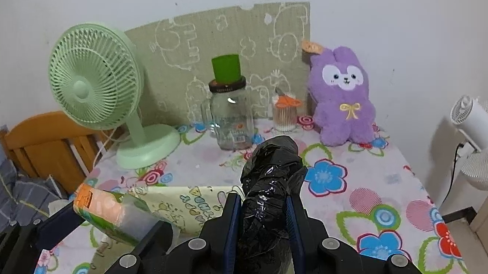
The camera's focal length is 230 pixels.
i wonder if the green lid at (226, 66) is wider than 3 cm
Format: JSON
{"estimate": true}
